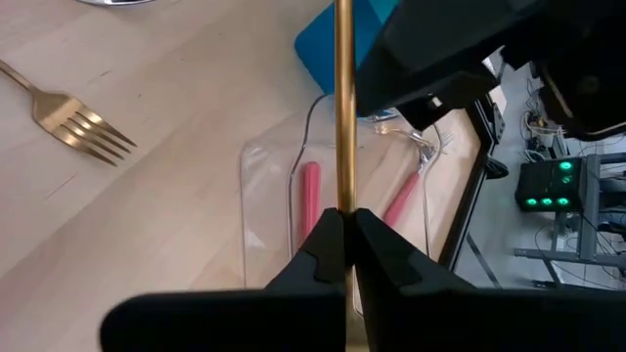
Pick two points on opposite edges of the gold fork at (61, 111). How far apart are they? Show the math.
Real size ≈ 2.7 cm
Edges: (47, 131), (72, 96)
Size in pixels = √((72 - 47)² + (131 - 96)²) = 43 px
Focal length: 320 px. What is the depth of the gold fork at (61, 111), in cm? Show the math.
Distance = focal length × real size / size in pixels = 320 × 2.7 / 43 = 20.1 cm
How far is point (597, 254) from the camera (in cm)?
271.8
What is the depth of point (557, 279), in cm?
319.1
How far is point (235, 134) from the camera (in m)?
0.28
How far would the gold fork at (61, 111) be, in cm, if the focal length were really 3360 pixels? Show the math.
Distance = focal length × real size / size in pixels = 3360 × 2.7 / 43 = 211.0 cm
